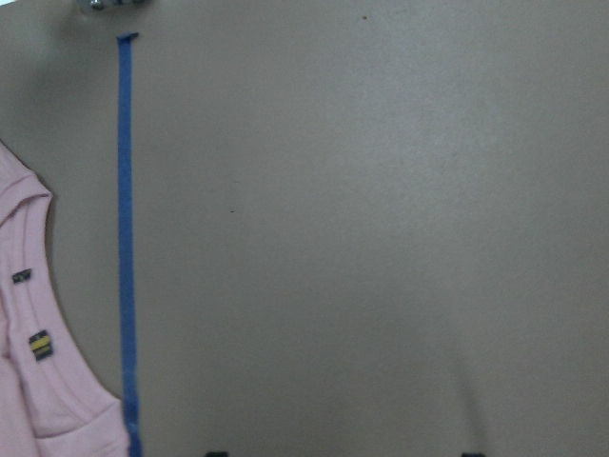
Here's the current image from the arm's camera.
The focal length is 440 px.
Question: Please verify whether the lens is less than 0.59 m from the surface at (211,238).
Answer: yes

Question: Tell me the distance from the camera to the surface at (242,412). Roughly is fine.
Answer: 0.26 m

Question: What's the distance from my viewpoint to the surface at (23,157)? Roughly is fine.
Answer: 0.32 m

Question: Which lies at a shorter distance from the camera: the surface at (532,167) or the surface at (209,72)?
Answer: the surface at (532,167)

